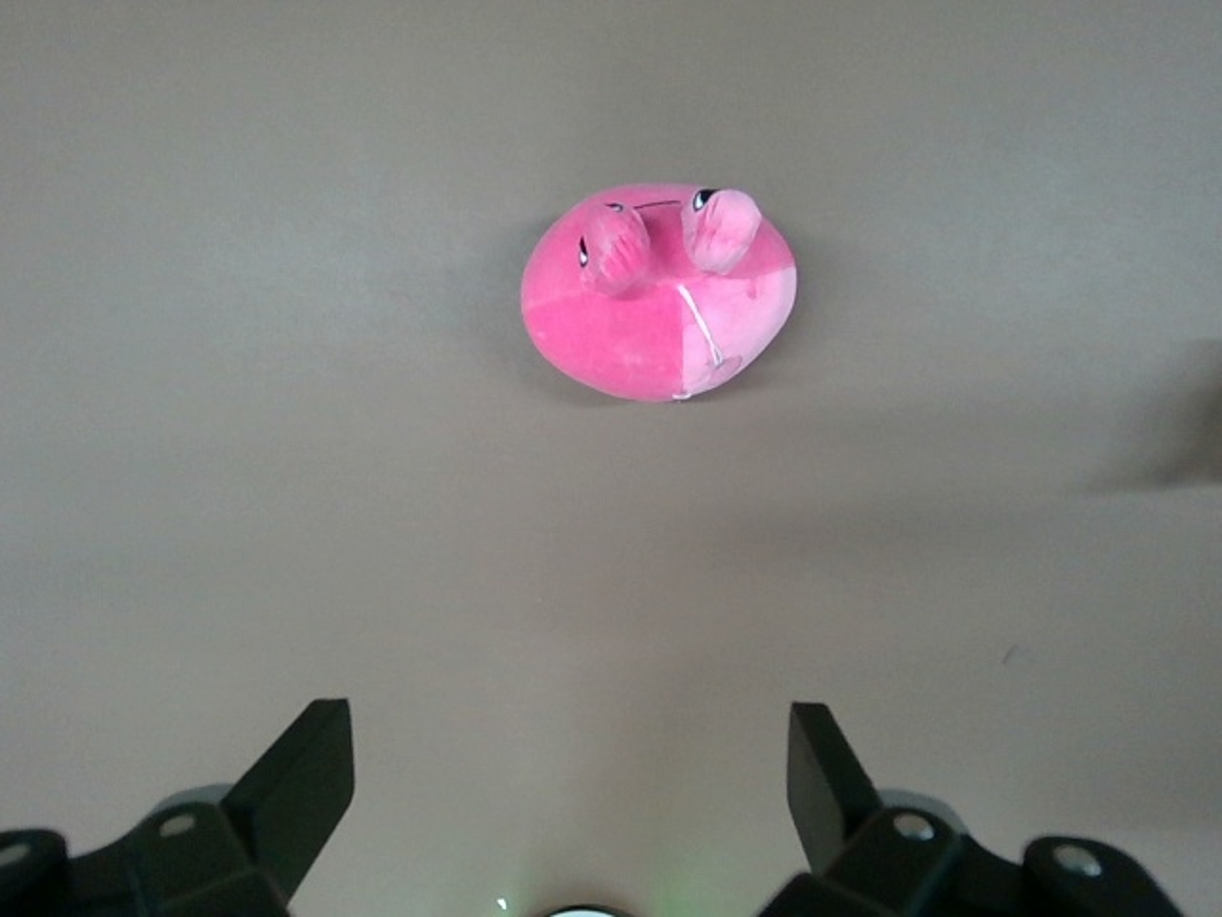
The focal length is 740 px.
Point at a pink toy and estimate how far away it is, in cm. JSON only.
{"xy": [659, 287], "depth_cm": 45.4}
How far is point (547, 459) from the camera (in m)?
0.621
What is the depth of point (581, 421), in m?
0.614
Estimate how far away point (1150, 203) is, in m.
0.575
